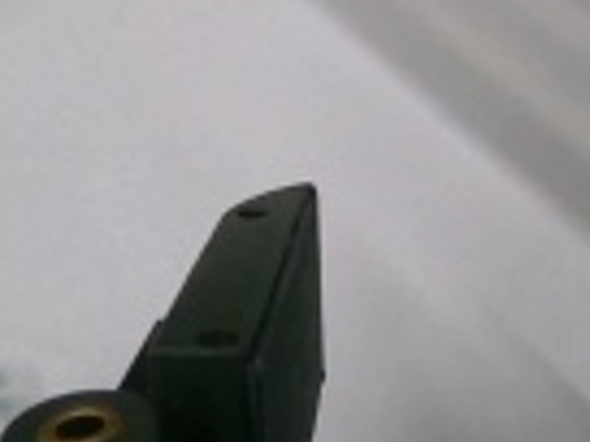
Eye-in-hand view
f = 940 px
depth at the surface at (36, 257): 6.0 inches
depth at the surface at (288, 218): 3.5 inches
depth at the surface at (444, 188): 5.7 inches
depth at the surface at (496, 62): 6.2 inches
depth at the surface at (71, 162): 6.4 inches
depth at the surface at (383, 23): 6.6 inches
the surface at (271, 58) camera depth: 6.6 inches
